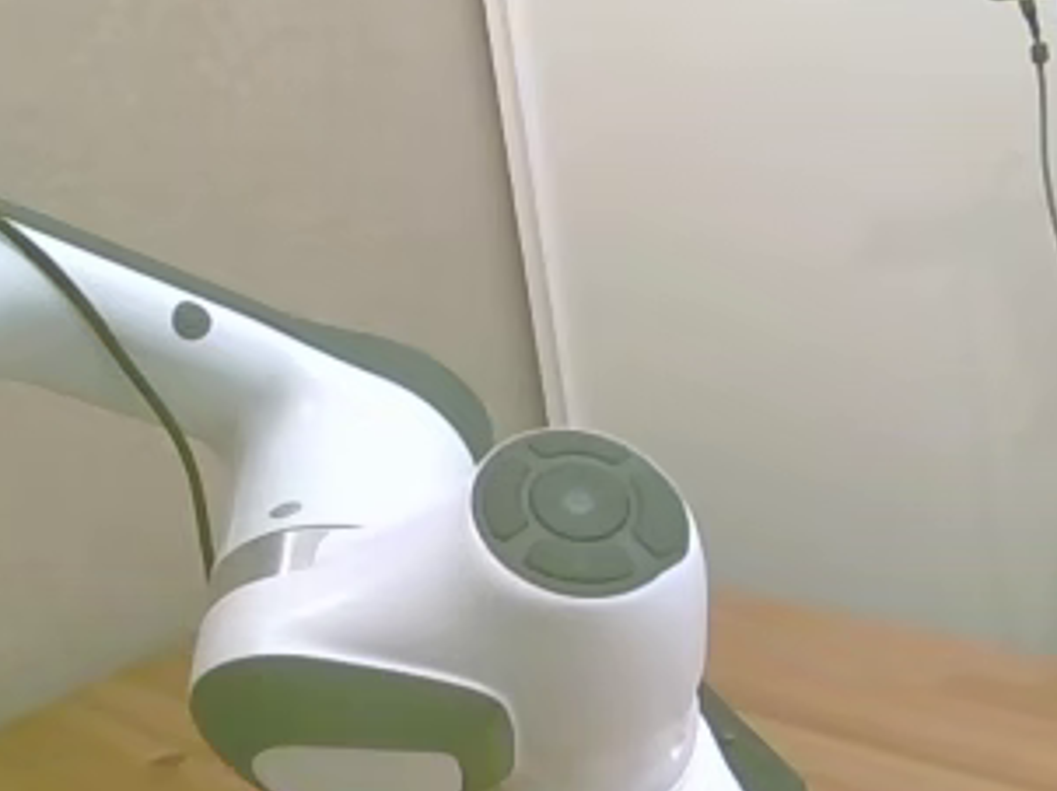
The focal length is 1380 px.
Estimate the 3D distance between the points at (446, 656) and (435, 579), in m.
0.026
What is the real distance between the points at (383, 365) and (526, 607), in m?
0.142
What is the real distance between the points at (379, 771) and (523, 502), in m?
0.104
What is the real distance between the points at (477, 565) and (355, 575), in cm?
4.6
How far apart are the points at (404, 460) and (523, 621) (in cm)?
9.8
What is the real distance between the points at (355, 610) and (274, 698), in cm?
3.7
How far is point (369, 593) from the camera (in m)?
0.443
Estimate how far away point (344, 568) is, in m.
0.451
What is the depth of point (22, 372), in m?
0.481
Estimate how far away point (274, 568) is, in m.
0.462
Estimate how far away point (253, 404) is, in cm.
51.7
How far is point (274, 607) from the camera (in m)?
0.450
